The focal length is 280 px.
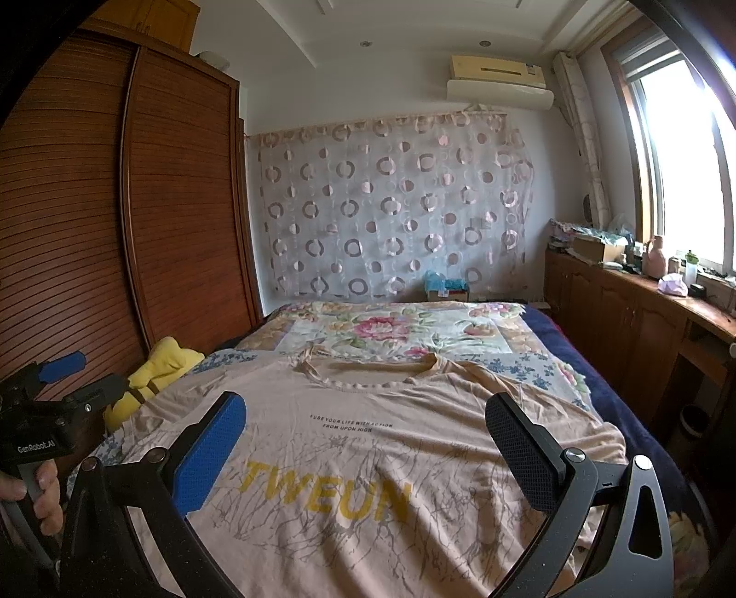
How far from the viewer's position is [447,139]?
175.7 centimetres

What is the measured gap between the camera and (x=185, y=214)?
91.6cm

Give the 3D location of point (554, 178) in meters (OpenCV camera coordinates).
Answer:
(1.499, -1.082, 1.690)

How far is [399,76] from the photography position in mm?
1635

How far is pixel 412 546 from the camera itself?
0.167m

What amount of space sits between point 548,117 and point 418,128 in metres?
1.127

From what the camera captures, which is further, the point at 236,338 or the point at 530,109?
the point at 530,109

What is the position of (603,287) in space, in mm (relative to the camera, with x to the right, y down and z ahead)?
(1357, -158, 1190)

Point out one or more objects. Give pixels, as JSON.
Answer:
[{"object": "wooden cabinet", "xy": [644, 313]}]

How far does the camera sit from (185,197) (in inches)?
35.30

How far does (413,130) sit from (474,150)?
477 mm

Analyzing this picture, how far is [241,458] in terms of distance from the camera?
0.269m

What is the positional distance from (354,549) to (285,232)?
7.477 ft

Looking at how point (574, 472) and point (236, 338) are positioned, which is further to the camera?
point (236, 338)

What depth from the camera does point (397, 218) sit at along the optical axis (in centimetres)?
202.3

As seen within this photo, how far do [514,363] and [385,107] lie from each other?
2.142 meters

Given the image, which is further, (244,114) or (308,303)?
(244,114)

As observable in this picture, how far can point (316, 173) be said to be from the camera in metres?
1.997
